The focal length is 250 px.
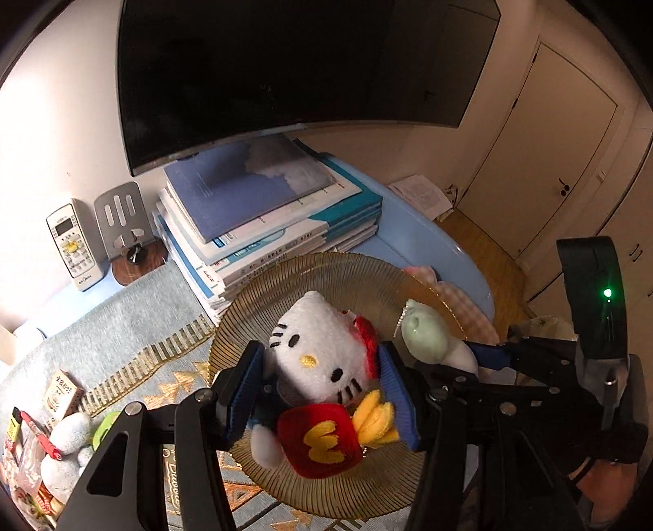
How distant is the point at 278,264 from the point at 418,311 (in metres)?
0.150

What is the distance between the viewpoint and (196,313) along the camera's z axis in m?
0.272

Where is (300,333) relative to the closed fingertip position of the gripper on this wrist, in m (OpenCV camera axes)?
(-0.009, -0.011, -0.018)

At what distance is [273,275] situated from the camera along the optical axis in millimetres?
257

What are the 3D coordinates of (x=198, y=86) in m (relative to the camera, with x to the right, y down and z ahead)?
(-0.107, -0.170, 0.152)

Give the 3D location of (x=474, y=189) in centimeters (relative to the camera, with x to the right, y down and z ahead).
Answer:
(141.3, -83.9, 188.0)

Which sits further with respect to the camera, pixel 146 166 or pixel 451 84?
pixel 451 84

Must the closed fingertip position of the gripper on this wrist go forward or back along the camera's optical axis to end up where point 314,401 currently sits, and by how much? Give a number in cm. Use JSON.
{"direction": "back", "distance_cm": 2.9}

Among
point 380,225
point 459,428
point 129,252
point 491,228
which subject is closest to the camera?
point 459,428

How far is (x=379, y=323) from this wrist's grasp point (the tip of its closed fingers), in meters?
0.193

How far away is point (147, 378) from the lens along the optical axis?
214 mm

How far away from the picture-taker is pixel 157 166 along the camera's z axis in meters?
0.183

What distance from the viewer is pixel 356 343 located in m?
0.111

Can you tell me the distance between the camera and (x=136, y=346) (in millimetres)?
228

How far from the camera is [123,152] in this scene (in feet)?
0.688

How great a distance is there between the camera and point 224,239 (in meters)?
0.270

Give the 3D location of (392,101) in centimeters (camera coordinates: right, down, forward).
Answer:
(12.9, -32.2, 35.2)

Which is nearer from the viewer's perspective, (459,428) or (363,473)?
(459,428)

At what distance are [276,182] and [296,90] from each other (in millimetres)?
130

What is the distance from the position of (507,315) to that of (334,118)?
182.9 centimetres

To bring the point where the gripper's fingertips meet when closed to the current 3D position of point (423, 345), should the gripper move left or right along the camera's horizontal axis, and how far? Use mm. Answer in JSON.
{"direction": "right", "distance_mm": 66}

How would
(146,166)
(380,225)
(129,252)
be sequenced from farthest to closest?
(380,225), (129,252), (146,166)

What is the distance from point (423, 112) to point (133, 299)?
2.171 feet

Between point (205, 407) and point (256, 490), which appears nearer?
point (205, 407)

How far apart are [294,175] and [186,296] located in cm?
22.0

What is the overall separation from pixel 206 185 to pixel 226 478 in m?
0.339

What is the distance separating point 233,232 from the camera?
278 millimetres
